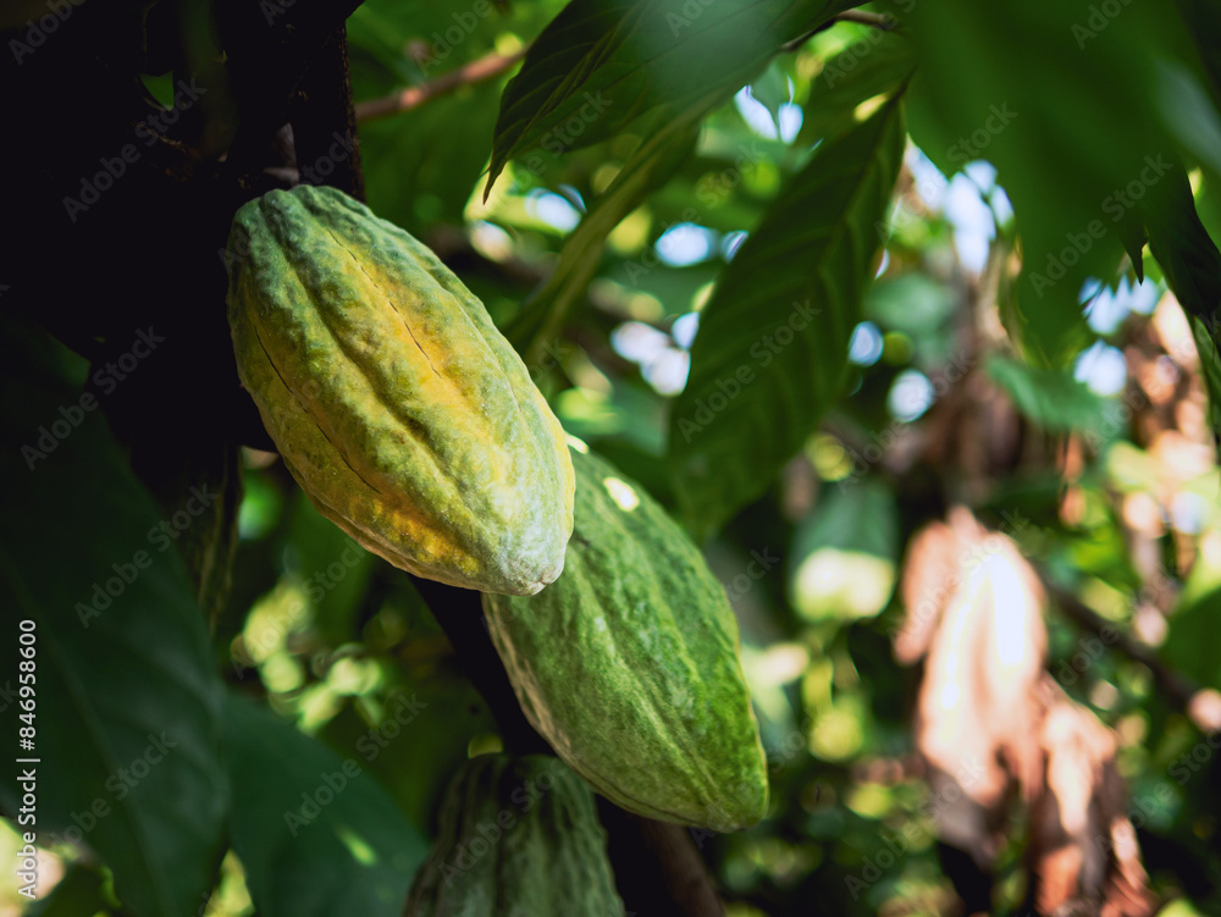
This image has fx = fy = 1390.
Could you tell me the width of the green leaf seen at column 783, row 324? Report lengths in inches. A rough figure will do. 3 in
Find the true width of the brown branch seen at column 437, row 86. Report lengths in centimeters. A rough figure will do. 1 cm
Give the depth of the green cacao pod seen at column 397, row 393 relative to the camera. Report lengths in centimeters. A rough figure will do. 39 cm
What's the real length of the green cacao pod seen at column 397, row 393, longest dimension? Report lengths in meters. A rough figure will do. 0.14 m
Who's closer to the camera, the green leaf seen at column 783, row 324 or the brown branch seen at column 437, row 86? the green leaf
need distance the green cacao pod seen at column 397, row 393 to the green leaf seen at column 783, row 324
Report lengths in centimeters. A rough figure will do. 35 cm
